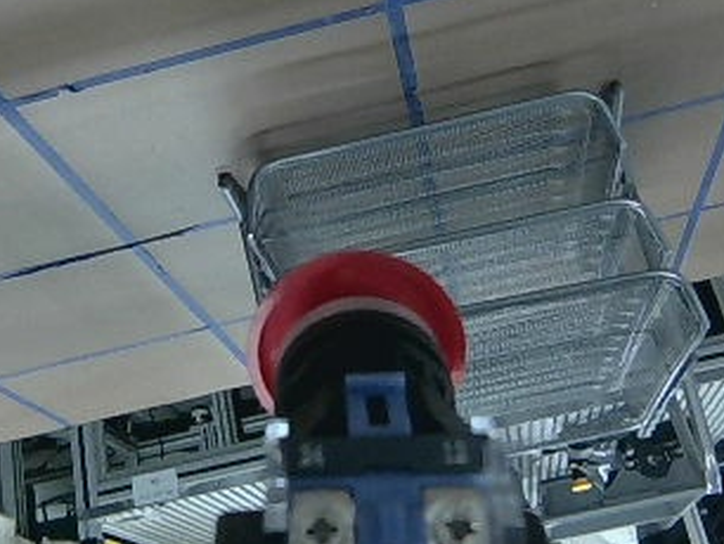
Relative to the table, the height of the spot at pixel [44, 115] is 0.000 m.
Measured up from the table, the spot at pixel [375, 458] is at 0.327 m.
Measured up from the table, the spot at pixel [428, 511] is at 0.334 m.
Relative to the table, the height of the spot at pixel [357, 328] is 0.300 m.
